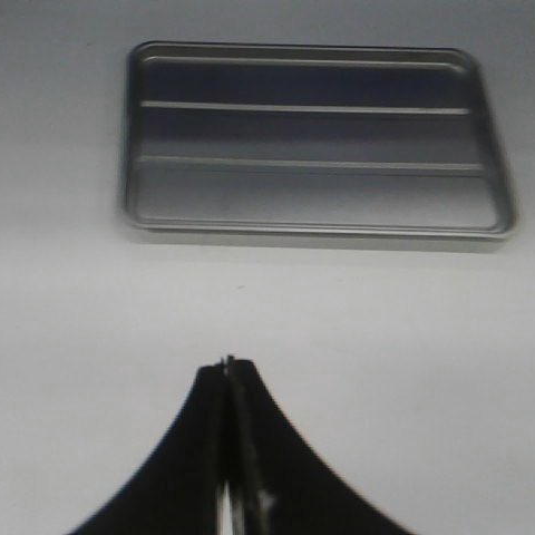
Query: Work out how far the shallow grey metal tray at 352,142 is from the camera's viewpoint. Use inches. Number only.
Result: 14.0
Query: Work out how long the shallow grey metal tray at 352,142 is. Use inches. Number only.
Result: 9.2
